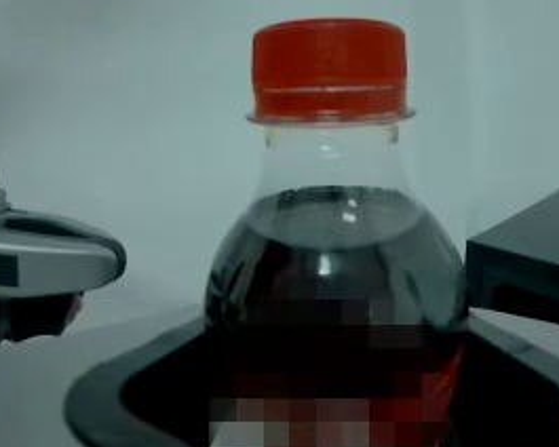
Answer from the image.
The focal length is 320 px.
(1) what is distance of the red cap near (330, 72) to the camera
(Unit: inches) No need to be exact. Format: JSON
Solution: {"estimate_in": 2}
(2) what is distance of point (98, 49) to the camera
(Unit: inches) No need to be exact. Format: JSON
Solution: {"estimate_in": 15}
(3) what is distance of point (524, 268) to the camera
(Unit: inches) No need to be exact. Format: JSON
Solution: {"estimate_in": 9}
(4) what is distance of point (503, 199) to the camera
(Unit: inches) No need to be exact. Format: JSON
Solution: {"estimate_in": 22}
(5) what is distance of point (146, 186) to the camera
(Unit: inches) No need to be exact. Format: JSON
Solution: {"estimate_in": 19}
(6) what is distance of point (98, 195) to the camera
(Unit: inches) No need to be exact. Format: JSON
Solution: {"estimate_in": 18}
